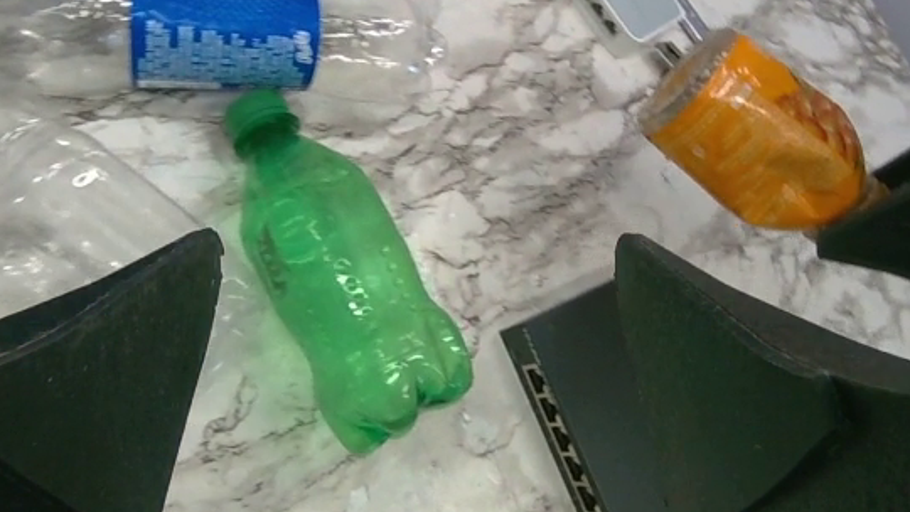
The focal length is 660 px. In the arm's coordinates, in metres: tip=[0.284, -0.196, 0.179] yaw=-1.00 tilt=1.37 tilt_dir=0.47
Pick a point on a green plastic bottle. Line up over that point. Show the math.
Green plastic bottle: pixel (386, 354)
Where the gripper would land: (261, 368)
Offset right in the picture ≈ 0.031 m
Offset up in the picture ≈ -0.003 m
Picture right, in the arm's axes = (cos(yaw), sin(yaw)) = (cos(-1.00), sin(-1.00)) = (0.540, -0.841)
Picture up, in the arm's axes = (-sin(yaw), cos(yaw)) = (0.841, 0.540)
Move = offset right × picture right + offset up × picture up = 0.031 × (0.540, -0.841) + (-0.003) × (0.841, 0.540) = (0.014, -0.028) m
Goal = tip + move = (0.284, -0.196) + (0.014, -0.028) = (0.298, -0.224) m
Distance to move = √(0.014² + (-0.028)²) = 0.031 m
Lined up before moving (within 0.02 m)? 0.031 ≥ 0.02, so no
